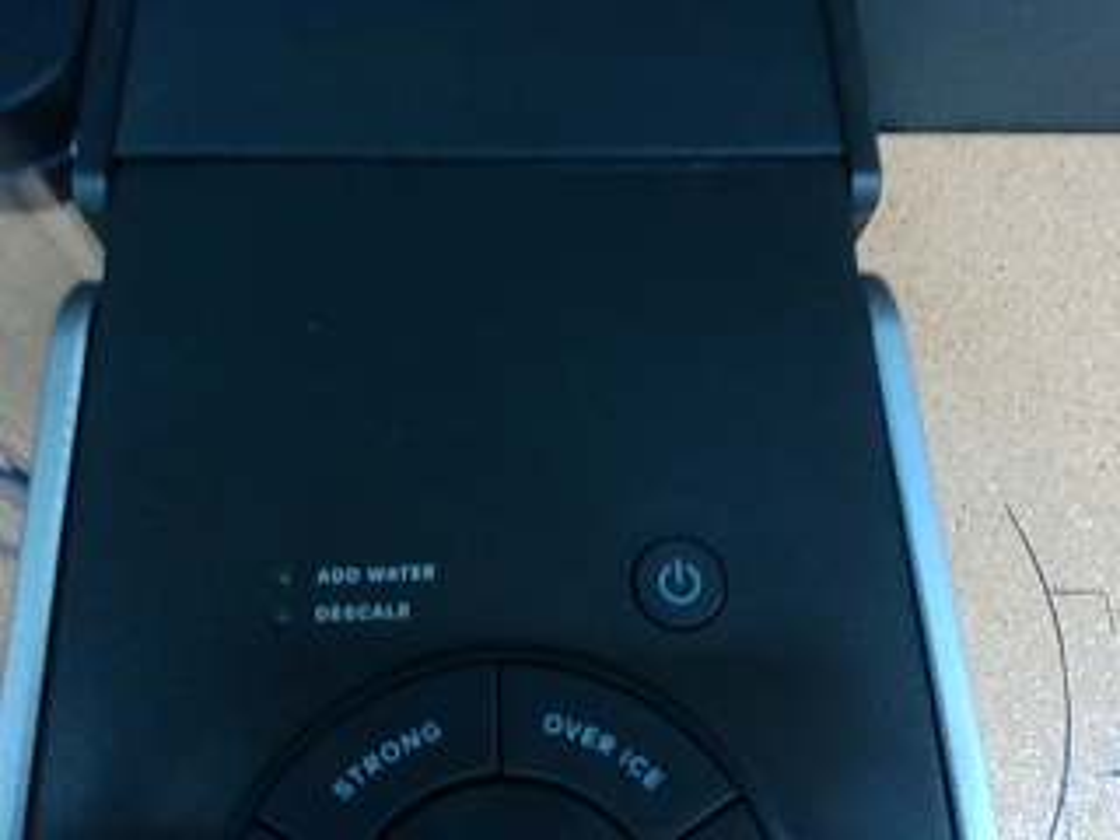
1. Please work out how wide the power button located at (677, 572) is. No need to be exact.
About 0.01 meters.
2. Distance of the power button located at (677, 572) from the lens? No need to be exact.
I'd say 0.14 meters.
